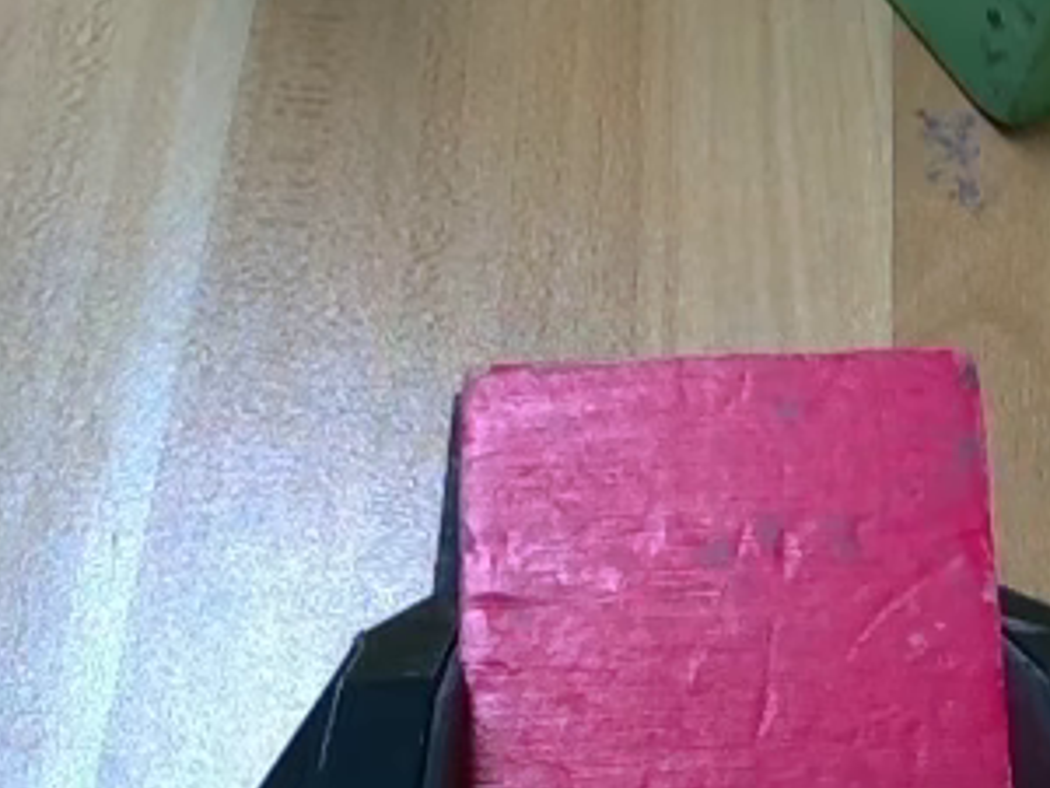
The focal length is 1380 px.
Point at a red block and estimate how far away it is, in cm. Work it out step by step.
Position in the image: (733, 604)
Edges: (462, 627), (994, 610)
Span in pixels = √((994 - 462)² + (627 - 610)²) = 532 px
True span ≈ 4.2 cm
Distance = focal length · true span / span in pixels = 1380 · 4.2 / 532 = 10.9 cm
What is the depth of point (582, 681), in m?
0.109
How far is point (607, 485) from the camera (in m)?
0.111
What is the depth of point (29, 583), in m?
0.150
